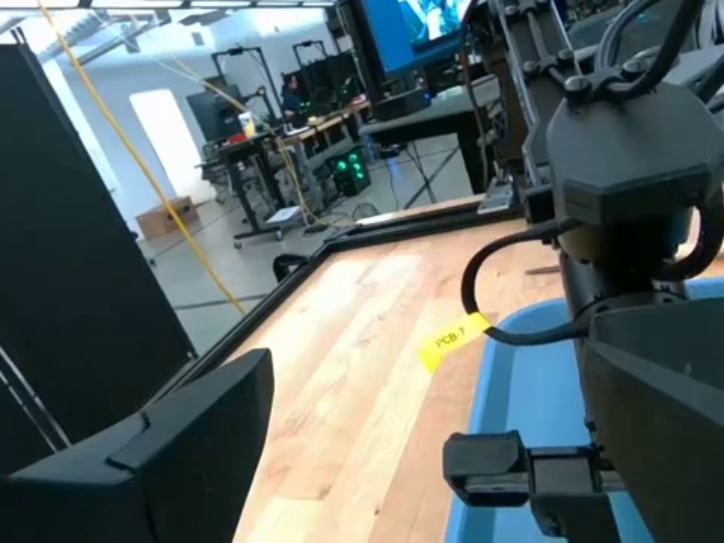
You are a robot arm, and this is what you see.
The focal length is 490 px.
<question>the depth at point [599, 225]? Report lengths in meters. Reply in plain English.</question>
<answer>Seen from the camera, point [599, 225] lies at a depth of 0.18 m.</answer>
<question>Please compute the straight-line distance between point [282, 181] and point [602, 91]. Report lengths in meters. Reply in plain English.</question>
<answer>From point [282, 181] to point [602, 91] it is 4.67 m.</answer>
<question>Now find how far point [599, 225] is from point [302, 160]. Report lengths in meters. Reply in plain English.</question>
<answer>Going straight from point [302, 160] to point [599, 225] covers 4.61 m.</answer>
<question>What's the depth to point [17, 382]? Report lengths in meters. Reply in plain English.</question>
<answer>Point [17, 382] has a depth from the camera of 1.86 m.</answer>
<question>Can you tell how far point [602, 91] is from the camera? Report lengths in meters. Reply in plain English.</question>
<answer>From the lens, point [602, 91] is about 0.19 m away.</answer>
<question>Say which is nearer to the lens: point [302, 160] or point [68, 228]. Reply in plain English.</question>
<answer>Looking at point [302, 160] and point [68, 228], the camera sits closer to point [68, 228].</answer>
